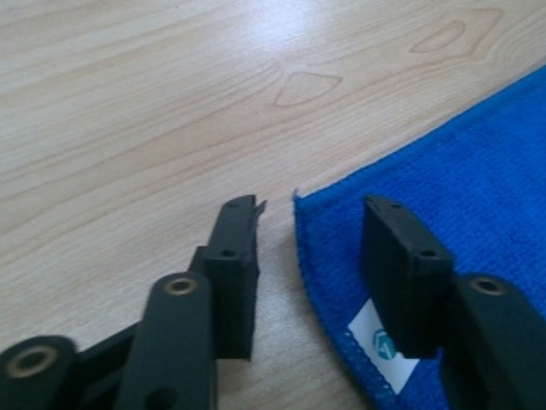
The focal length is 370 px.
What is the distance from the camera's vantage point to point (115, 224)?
0.371ft

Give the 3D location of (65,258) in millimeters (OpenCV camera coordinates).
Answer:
(-60, 16, 107)

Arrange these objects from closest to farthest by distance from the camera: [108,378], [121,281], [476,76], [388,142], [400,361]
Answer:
[108,378] < [400,361] < [121,281] < [388,142] < [476,76]

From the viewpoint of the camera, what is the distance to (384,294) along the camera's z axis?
8.0 centimetres

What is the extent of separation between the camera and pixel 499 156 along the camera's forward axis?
0.400 ft

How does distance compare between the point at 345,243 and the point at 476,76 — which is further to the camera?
the point at 476,76

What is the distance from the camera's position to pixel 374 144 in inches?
5.32

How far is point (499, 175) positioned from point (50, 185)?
0.467 ft

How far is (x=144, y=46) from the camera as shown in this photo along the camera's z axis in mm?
149

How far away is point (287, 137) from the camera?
13.3 centimetres

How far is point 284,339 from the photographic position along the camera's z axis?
0.102m

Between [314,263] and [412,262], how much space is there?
33mm

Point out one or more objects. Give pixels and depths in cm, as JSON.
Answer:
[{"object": "blue cloth", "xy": [507, 197], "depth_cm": 11.0}, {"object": "white label", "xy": [377, 347], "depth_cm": 8.5}]

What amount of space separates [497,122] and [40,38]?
17.9 cm

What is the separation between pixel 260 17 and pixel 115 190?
100mm

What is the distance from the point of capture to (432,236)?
0.076m

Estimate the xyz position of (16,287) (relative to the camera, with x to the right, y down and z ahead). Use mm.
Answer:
(-72, 23, 102)

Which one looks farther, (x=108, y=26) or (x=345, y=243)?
(x=108, y=26)
